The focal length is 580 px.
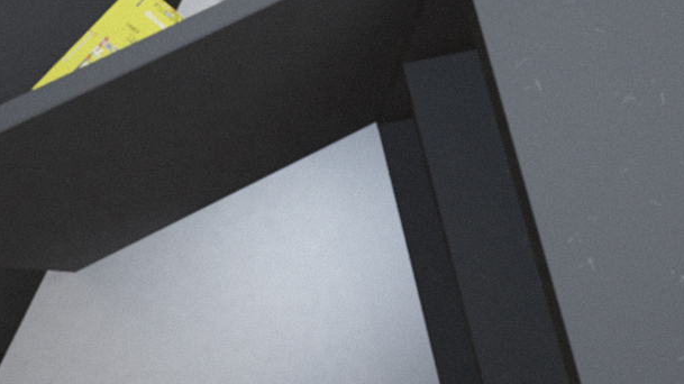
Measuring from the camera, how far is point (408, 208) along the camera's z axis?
689 mm

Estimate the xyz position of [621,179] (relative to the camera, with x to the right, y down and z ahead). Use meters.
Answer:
(0.144, -0.007, 0.307)

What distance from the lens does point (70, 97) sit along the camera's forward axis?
0.301 m

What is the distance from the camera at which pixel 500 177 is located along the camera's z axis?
1.648 feet

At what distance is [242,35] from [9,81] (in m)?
0.597

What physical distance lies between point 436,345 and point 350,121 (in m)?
0.269

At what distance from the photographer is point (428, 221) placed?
0.687 m

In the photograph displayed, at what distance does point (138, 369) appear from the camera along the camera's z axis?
2.159 feet

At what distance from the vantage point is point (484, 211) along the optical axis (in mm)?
497

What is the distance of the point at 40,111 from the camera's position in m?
0.299

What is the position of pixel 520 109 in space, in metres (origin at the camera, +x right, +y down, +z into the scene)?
(0.094, -0.043, 0.311)

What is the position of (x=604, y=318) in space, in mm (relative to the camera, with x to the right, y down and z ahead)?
(130, 63, 295)

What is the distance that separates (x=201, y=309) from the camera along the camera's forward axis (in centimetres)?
67.3

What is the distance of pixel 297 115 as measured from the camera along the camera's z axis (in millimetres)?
527
